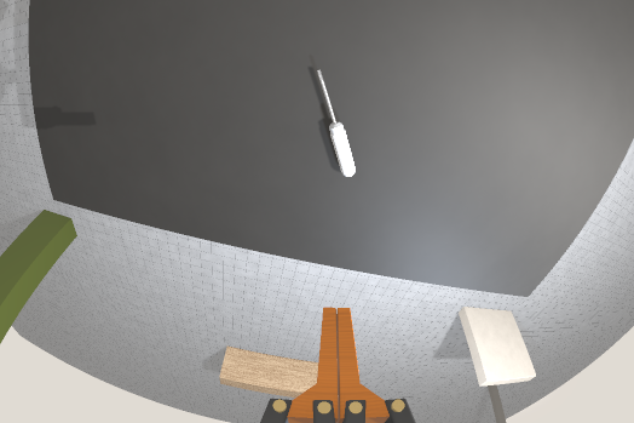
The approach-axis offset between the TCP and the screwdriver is 0.200 m.
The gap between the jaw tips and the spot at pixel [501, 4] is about 0.323 m.
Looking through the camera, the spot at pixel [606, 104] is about 0.224 m away.
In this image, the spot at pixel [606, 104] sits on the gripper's right.
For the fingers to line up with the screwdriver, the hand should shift 0.010 m to the right.
